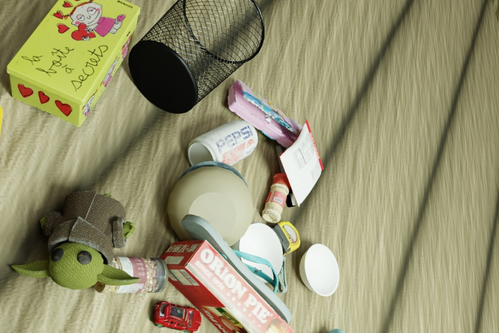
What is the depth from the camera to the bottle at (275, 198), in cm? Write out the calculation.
Edge pixels: (284, 173), (268, 222)
Physical span across the view ≈ 10.9 cm
Span in pixels = √((284 − 268)² + (222 − 173)²) = 52 px
Focal length ≈ 490 px
Distance from the camera = focal length × physical span / span in pixels = 490 × 10.9 / 52 = 102.7 cm
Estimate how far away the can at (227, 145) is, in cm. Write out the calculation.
Edge pixels: (189, 162), (256, 131)
Physical span across the view ≈ 14.3 cm
Span in pixels = √((256 − 189)² + (162 − 131)²) = 74 px
Distance from the camera = focal length × physical span / span in pixels = 490 × 14.3 / 74 = 94.7 cm
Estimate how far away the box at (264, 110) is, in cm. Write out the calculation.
Edge pixels: (228, 89), (295, 139)
Physical span across the view ≈ 18.3 cm
Span in pixels = √((295 − 228)² + (139 − 89)²) = 84 px
Distance from the camera = focal length × physical span / span in pixels = 490 × 18.3 / 84 = 106.8 cm
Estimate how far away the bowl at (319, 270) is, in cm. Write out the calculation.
Edge pixels: (320, 243), (320, 296)
Physical span across the view ≈ 11.1 cm
Span in pixels = 296 − 243 = 53 px
Distance from the camera = focal length × physical span / span in pixels = 490 × 11.1 / 53 = 102.6 cm
